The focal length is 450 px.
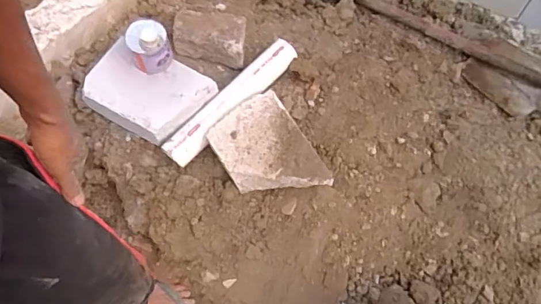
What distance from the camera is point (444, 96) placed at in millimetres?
1197

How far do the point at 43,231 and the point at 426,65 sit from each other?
105.2 cm

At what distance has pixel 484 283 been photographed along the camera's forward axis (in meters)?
1.08

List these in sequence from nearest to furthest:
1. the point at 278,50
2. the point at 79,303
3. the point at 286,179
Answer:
the point at 79,303 < the point at 286,179 < the point at 278,50

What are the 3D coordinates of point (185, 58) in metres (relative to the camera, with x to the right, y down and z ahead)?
(-0.237, -0.260, 1.245)

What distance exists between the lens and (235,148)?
1031 millimetres

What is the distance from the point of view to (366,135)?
1.12 meters

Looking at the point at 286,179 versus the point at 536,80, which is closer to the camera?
the point at 286,179

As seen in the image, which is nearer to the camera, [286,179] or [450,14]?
[286,179]

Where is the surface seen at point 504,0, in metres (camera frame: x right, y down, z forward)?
(0.618, -0.400, 1.184)

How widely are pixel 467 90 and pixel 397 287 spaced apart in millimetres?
559

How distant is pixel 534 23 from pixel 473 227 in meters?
0.56

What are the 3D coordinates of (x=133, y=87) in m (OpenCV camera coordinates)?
(-0.329, -0.154, 1.078)

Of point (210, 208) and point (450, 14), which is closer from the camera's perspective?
point (210, 208)

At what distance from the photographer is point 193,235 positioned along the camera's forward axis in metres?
1.09

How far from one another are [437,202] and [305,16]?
2.155 ft

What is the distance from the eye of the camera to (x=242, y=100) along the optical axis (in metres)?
1.10

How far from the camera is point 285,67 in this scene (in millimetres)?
1161

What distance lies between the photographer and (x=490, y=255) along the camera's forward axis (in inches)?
43.03

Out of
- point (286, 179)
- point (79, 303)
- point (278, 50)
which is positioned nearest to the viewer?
point (79, 303)

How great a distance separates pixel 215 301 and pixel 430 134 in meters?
0.69

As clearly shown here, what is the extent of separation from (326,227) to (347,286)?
14.8 centimetres

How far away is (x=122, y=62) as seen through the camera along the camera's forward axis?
1079mm
